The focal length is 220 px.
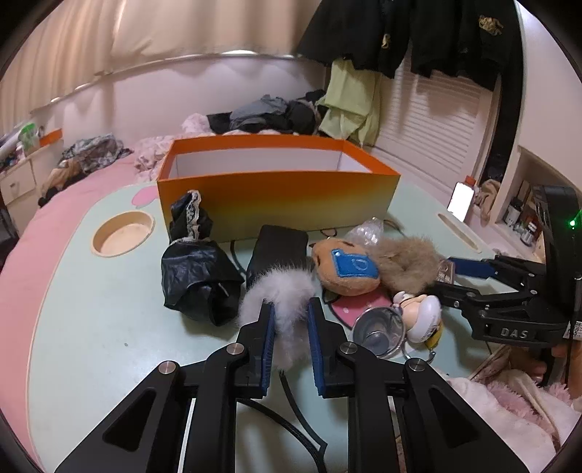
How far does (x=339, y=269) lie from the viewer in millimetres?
169

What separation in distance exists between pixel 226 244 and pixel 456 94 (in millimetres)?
903

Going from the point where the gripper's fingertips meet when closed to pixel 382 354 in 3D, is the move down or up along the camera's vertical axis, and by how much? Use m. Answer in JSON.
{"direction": "down", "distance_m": 0.039}

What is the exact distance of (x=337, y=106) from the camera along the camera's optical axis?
0.904 metres

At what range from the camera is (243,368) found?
0.221ft

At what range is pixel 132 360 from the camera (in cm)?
9.8

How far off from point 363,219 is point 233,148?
7.62 inches

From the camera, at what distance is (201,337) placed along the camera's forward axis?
0.131 metres

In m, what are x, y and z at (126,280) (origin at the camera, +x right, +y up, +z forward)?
(-0.136, -0.027, 0.146)

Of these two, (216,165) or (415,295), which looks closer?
(415,295)

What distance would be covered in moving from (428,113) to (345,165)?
2.217 ft

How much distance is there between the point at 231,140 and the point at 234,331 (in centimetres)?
23.7

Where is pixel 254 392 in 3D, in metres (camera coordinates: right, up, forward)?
(-0.012, -0.046, 0.061)

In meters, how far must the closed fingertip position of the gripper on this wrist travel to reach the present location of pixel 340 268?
0.057

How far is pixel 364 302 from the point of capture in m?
0.177

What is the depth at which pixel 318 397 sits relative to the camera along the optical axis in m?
0.115

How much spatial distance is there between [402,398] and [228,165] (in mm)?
304

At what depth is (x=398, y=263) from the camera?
176 mm

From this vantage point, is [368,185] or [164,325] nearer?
[164,325]

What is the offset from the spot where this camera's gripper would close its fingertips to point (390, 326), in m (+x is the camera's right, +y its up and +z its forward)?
(0.069, -0.021, 0.011)

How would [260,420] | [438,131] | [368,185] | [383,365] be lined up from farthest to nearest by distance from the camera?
[438,131] → [368,185] → [260,420] → [383,365]

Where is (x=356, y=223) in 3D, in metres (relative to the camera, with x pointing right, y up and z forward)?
(0.079, 0.029, 0.268)

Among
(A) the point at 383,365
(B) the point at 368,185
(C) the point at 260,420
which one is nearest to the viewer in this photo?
(A) the point at 383,365

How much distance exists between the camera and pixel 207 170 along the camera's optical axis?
0.901ft

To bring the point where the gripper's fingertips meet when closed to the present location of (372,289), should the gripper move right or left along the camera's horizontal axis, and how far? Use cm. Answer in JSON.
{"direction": "right", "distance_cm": 6.7}
